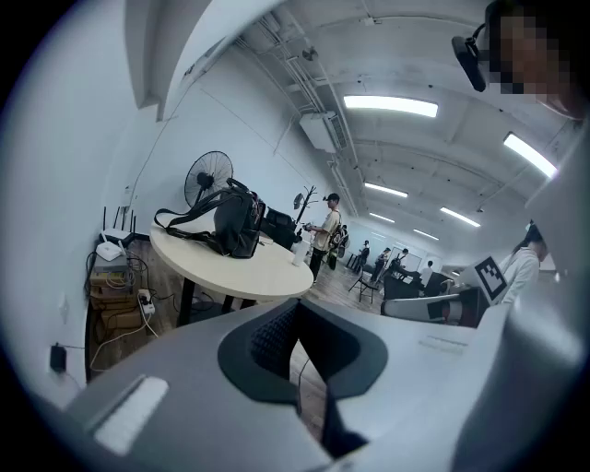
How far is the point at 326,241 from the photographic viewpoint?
7.278 feet

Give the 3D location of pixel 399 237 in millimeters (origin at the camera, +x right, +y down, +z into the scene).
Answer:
(4117, 203, 4826)

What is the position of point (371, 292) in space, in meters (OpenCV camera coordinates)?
(2.174, 1.773, 3.600)

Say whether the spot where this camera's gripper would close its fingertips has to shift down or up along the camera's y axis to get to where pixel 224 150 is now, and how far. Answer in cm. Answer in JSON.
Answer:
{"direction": "up", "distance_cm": 121.7}

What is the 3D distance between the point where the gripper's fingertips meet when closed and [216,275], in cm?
41.2

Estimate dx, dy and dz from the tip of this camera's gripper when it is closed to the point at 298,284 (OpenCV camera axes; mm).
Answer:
(-1, 192, 518)

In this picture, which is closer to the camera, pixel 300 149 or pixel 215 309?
pixel 215 309

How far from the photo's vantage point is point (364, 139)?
2641mm

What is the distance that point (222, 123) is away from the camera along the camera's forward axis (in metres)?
1.47

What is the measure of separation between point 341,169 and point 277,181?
194.1 cm

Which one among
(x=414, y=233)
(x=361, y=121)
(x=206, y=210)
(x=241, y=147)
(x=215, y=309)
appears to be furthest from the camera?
(x=414, y=233)

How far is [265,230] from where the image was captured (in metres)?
1.50

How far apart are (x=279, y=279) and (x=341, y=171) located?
3.75 metres

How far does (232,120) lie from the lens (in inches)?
60.93

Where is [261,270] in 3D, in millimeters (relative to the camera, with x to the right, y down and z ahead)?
(-160, 172, 601)

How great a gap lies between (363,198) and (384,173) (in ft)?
6.50

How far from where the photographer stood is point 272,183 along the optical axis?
2.60 meters

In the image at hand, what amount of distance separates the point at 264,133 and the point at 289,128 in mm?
555

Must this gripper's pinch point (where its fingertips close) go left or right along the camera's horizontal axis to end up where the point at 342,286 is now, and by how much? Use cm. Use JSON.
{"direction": "right", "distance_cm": 116.2}

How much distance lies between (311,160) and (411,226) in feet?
15.92

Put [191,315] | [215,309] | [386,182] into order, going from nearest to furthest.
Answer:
[191,315] → [215,309] → [386,182]

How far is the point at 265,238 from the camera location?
1105 millimetres

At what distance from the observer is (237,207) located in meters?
0.58

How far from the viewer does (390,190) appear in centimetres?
314.7

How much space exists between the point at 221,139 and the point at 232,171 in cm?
55.8

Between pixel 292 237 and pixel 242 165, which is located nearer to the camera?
pixel 292 237

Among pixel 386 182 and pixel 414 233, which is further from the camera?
pixel 414 233
